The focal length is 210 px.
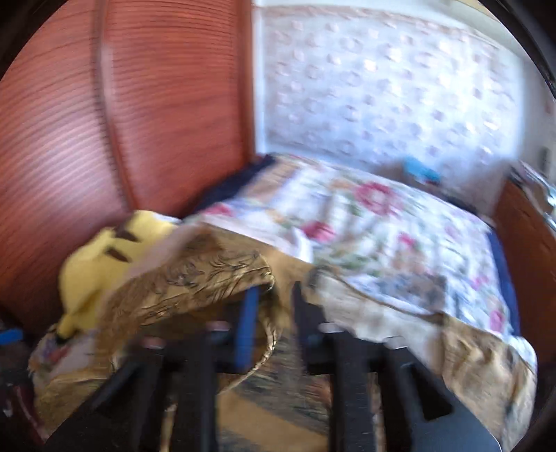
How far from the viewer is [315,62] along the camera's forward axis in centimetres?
134.2

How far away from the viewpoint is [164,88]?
0.567 meters

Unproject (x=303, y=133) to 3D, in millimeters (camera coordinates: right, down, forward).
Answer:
(286, -883, 1799)

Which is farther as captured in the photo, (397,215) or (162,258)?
(397,215)

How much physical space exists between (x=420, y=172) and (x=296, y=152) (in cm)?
114.9

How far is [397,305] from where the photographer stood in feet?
0.725

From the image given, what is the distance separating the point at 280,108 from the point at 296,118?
0.607ft

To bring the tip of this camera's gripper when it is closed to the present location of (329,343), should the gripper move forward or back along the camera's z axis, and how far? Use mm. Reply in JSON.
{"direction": "back", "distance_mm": 59}

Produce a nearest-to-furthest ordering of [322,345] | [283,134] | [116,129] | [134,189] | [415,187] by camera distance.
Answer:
[322,345]
[116,129]
[134,189]
[415,187]
[283,134]

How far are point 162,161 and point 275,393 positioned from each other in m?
0.792

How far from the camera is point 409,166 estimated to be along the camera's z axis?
1.387 m

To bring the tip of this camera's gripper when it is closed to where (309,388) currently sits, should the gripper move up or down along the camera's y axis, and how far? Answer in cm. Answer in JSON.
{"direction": "down", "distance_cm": 10.7}

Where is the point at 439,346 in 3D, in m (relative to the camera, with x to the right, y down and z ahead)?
(0.189, 0.131, 0.160)

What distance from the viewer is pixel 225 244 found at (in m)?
0.247

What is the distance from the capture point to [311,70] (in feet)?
4.614

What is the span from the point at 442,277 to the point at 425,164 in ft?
4.695

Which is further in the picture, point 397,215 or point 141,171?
point 397,215

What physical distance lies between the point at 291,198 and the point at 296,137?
1.239 m

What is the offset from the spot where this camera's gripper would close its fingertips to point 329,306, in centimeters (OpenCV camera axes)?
(6.2, 4.9, 9.5)

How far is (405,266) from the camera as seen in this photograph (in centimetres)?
59.2

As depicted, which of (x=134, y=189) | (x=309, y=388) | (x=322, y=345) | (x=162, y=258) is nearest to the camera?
(x=322, y=345)

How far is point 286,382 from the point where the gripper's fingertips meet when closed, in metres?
0.108

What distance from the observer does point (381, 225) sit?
2.461 feet

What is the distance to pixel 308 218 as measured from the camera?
31.15 inches

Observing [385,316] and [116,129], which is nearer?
[385,316]

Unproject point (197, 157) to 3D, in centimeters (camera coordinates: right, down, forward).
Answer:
(-32.4, -31.4, 85.1)

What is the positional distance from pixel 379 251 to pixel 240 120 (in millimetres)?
911
